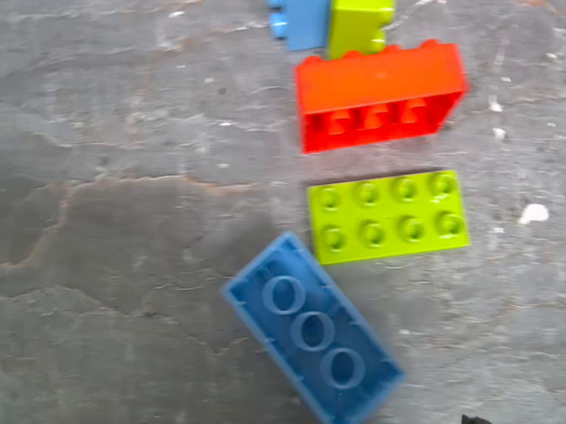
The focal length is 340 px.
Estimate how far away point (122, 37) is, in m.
0.161
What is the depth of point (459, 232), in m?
0.137
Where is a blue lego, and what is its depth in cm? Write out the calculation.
Location: (317, 336)
Edge pixels: (255, 258), (374, 411)
Size in the image = sqrt((374 - 255)^2 + (411 - 258)^2) = 194 px
Actual size ≈ 6.5 cm
Depth = focal length * actual size / size in the image = 340 * 6.5 / 194 = 11.4 cm
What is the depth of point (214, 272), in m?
0.145
